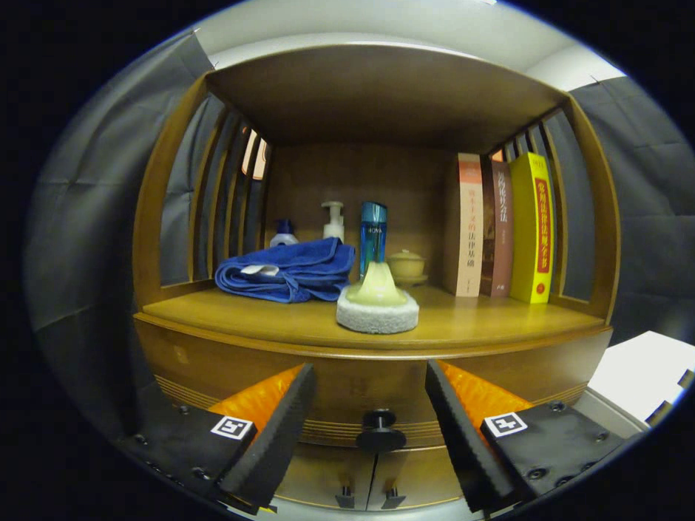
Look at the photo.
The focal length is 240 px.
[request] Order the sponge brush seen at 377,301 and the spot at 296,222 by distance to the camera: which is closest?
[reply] The sponge brush seen at 377,301
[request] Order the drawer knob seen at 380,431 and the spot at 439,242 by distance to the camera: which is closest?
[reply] The drawer knob seen at 380,431
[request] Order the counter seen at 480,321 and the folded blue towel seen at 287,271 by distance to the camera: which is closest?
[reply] The counter
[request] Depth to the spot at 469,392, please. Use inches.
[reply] 3.7in
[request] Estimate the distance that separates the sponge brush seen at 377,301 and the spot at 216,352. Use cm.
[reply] 15.8cm
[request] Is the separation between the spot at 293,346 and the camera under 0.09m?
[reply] Nope
